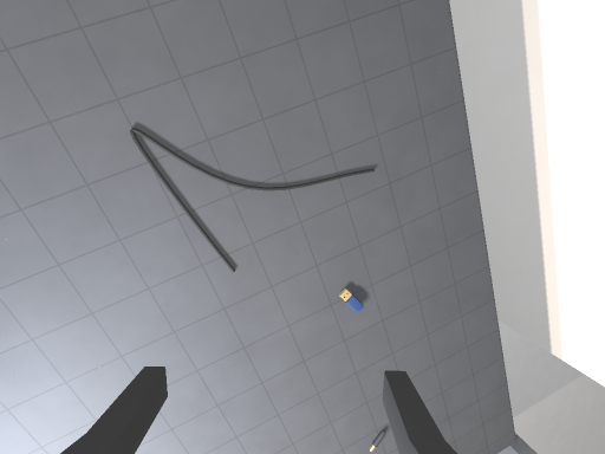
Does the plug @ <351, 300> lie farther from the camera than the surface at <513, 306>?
no
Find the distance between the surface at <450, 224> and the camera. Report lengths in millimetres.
Approximately 442mm.
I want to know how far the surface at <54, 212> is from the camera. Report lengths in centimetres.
It's about 30.8cm away.
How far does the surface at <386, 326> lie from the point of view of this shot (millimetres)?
About 457mm from the camera.
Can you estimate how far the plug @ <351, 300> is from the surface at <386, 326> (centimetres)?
It comes to 8.0cm.
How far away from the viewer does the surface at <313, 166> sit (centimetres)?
It's 36.8cm away.
